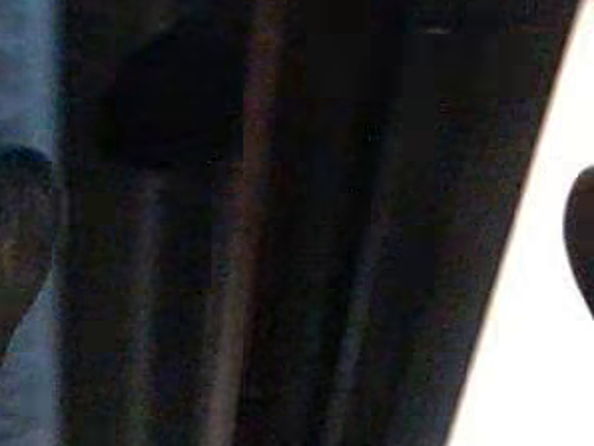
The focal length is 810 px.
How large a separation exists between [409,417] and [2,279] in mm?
102

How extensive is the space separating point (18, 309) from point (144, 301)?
40mm

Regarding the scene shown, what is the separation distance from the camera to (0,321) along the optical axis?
0.09 metres

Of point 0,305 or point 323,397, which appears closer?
point 0,305

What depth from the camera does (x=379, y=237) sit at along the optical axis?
0.14 m

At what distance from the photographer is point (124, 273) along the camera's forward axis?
0.13m

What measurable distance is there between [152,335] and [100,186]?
1.23 inches

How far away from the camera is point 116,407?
14.5 cm

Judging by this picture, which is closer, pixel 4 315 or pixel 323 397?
pixel 4 315

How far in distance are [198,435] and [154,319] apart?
0.03 metres

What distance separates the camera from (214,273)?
128mm

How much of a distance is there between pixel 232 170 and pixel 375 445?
7.9 centimetres

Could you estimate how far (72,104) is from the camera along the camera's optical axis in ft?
0.36

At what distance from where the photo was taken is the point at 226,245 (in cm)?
12.5

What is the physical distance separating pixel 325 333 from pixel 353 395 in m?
0.02

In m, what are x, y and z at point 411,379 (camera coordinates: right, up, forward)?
(0.021, -0.029, 0.160)

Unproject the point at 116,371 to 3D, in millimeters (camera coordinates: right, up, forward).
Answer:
(-31, -25, 140)

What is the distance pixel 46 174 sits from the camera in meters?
0.09

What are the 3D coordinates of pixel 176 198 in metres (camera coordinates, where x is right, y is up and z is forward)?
(-0.018, 0.004, 0.118)

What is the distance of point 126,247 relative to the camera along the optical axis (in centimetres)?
12.3
